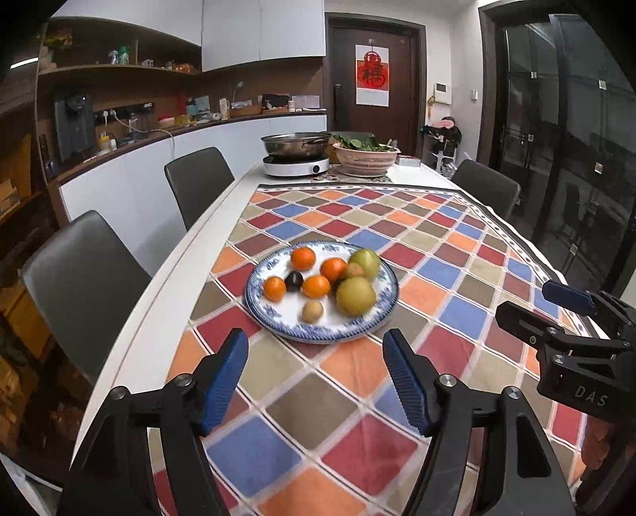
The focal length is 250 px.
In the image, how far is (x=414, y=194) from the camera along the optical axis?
2.282 feet

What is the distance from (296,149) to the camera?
760mm

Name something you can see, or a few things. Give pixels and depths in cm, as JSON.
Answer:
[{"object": "blue-and-white plate", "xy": [278, 318], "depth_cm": 30.1}, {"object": "metal pot", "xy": [296, 145], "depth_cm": 74.9}, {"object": "dark plum", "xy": [293, 281], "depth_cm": 33.8}, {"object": "checkered cloth", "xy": [397, 246], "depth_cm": 44.8}]

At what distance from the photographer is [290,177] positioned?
838 mm

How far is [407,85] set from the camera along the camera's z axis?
180.0 centimetres

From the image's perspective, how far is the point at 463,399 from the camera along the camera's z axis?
62mm

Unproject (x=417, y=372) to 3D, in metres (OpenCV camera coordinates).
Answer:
(0.038, 0.039, 0.080)

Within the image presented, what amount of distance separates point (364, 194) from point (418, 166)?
0.57 meters

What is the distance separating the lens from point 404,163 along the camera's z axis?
1.03 m

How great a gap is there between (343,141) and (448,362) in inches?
34.40

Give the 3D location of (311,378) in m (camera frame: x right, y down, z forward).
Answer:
(-0.005, 0.115, 0.242)

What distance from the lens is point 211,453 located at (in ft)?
0.55

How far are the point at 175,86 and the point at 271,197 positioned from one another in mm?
1891

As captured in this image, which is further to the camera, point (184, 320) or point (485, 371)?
point (184, 320)

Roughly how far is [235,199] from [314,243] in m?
0.38

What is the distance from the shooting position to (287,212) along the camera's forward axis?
58.3 cm

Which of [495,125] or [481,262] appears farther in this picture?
[495,125]
